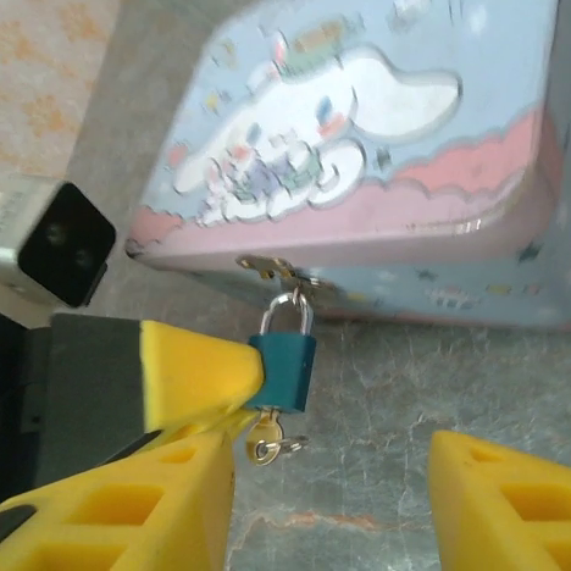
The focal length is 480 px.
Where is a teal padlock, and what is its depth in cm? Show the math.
Pixel: (282, 369)
Opposite edges: (279, 410), (283, 293)
Apparent size = sqrt((283 - 279)^2 + (410 - 293)^2) = 117 px
Actual size: about 3.8 cm
Distance = focal length * actual size / apparent size = 480 * 3.8 / 117 = 15.6 cm
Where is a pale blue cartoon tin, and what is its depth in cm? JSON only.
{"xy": [398, 168], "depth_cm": 12.0}
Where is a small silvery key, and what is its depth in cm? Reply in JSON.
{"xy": [264, 445], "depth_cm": 14.7}
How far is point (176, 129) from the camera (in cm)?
21.9
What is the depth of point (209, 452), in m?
0.080
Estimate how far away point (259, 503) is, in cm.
23.9
